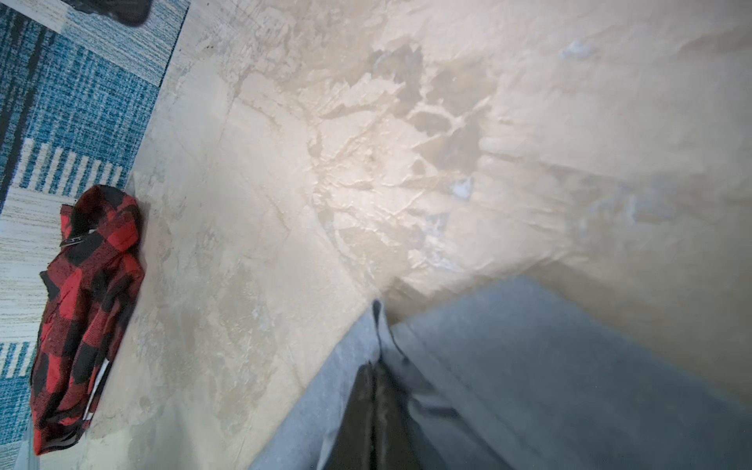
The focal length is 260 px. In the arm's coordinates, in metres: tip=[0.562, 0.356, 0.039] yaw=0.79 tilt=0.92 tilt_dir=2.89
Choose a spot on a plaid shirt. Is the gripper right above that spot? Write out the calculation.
Plaid shirt: at (92, 276)
Where the gripper would land: (386, 376)
Offset right in the image ≈ -0.325 m
Offset up in the image ≈ 0.059 m
Image right, in the arm's axes = (cos(yaw), sin(yaw)) = (cos(0.79), sin(0.79)) = (0.704, 0.710)
Image up, in the arm's axes = (-sin(yaw), cos(yaw)) = (-0.710, 0.704)
Move = offset right · image right + offset up · image up = -0.325 · (0.704, 0.710) + 0.059 · (-0.710, 0.704) = (-0.271, -0.189) m
Goal = tip + move = (0.562, 0.356) + (-0.271, -0.189) = (0.291, 0.167) m
Length of the move = √((-0.271)² + (-0.189)²) = 0.330 m
Lined up (within 0.02 m)? 0.330 ≥ 0.02, so no
